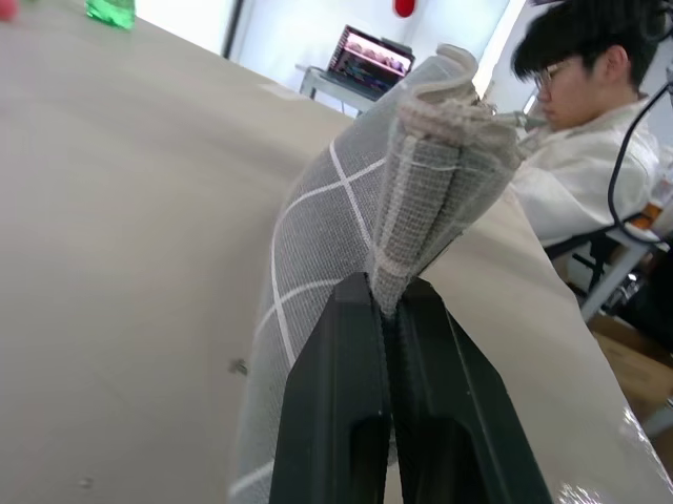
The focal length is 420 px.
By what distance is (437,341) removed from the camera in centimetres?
6.7

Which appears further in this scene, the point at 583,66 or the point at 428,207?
the point at 583,66

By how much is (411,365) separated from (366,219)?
0.06 m

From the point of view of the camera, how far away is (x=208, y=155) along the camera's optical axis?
0.32 metres

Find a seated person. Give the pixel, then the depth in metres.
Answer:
(588, 138), 0.847 metres

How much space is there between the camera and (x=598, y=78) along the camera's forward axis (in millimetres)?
841

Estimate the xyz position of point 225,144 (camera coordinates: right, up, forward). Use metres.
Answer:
(-0.098, 0.092, 0.352)

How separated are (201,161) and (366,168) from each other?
208mm

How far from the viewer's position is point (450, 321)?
0.07 metres

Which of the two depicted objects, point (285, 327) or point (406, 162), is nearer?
point (406, 162)

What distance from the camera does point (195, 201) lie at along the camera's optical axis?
9.75 inches

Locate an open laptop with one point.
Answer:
(368, 60)

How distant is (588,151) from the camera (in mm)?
838

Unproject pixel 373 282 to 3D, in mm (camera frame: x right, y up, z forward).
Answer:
(6, -6, 76)

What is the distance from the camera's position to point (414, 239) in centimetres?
7.2

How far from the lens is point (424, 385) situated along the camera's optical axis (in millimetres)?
61

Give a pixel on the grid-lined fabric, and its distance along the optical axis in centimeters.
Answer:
(347,242), 11.7 centimeters

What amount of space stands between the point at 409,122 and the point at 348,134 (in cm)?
9.0

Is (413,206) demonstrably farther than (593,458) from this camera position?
No
